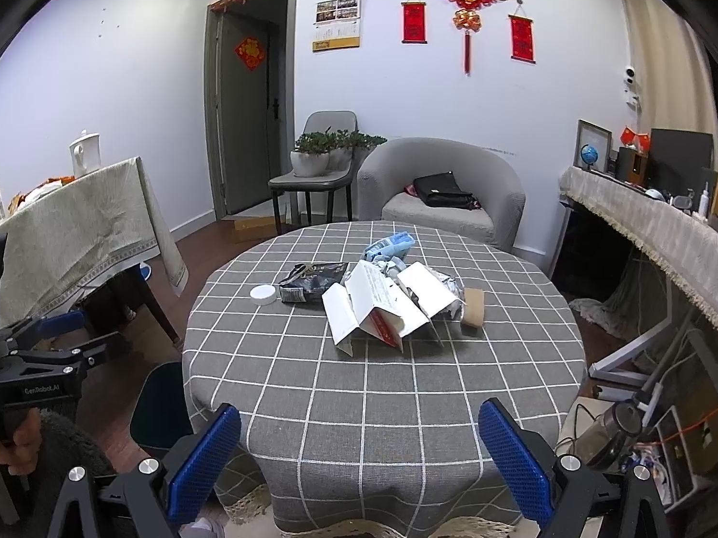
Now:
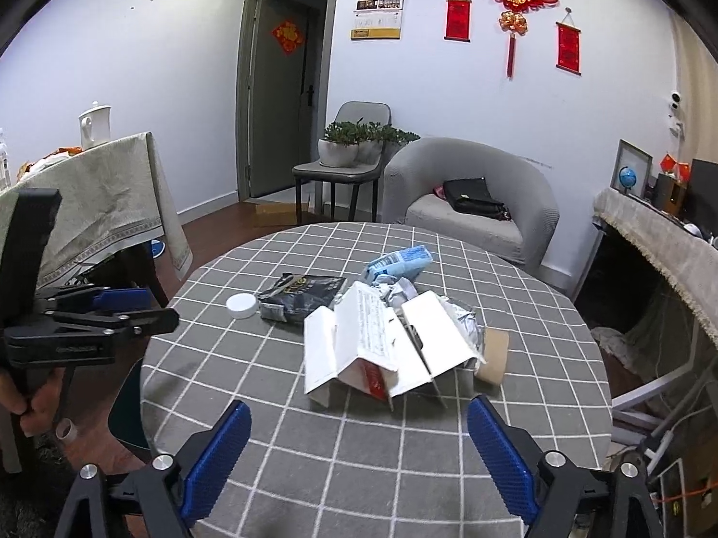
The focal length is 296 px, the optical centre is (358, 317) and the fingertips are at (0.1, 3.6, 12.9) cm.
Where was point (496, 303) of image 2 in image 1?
[471, 273]
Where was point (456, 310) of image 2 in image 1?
[439, 275]
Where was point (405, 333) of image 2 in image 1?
[403, 294]
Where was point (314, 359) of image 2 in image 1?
[337, 319]
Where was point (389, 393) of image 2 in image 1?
[398, 336]
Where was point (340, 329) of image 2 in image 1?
[354, 295]
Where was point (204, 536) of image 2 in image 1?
[268, 470]
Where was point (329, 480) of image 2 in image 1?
[364, 405]
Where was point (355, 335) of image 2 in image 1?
[368, 294]
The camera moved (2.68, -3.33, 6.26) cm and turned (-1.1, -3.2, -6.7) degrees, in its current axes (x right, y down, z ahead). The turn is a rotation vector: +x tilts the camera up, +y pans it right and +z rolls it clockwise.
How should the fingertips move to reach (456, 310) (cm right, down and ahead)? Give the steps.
In image 1: (439, 275)
Lens distortion: small
Without the rotation = (439, 275) rotated by (1.1, 3.2, 6.7) degrees = (462, 279)
Disparity in y = 279 - 310 = -31 px
Pixels from centre = 279 - 317 = -38 px
Depth = (focal length * move down - pixels from centre * move ahead) / disparity = (296 * (-3.33) - (-38) * 6.26) / (-31) = (-985.68 - (-237.88)) / (-31) = -747.8 / (-31) = 24.1 cm
Right of the camera ≈ 8.3 cm
Down from the camera ≈ -0.6 cm
From the fingertips = (right, down, depth) - fingertips = (8.3, -0.6, 24.1) - (0.1, 3.6, 12.9) = (8.2, -4.2, 11.2) cm
Would closing now pinch that exact spot? no
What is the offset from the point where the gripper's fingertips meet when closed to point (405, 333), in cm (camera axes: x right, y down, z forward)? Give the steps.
In image 1: (403, 294)
Lens distortion: small
Without the rotation = (403, 294) rotated by (1.1, 3.2, 6.7) degrees = (423, 294)
Disparity in y = 294 - 333 = -39 px
Pixels from centre = 294 - 317 = -23 px
Depth = (focal length * move down - pixels from centre * move ahead) / disparity = (296 * (-3.33) - (-23) * 6.26) / (-39) = (-985.68 - (-143.98)) / (-39) = -841.7 / (-39) = 21.6 cm
Right of the camera = (x - centre x) * depth / focal length = (405 - 358) * 21.6 / 296 = 3.4 cm
Down from the camera = (y - centre y) * depth / focal length = (333 - 317) * 21.6 / 296 = 1.2 cm
From the fingertips = (right, down, depth) - fingertips = (3.4, 1.2, 21.6) - (0.1, 3.6, 12.9) = (3.3, -2.4, 8.7) cm
Would closing now pinch that exact spot? no
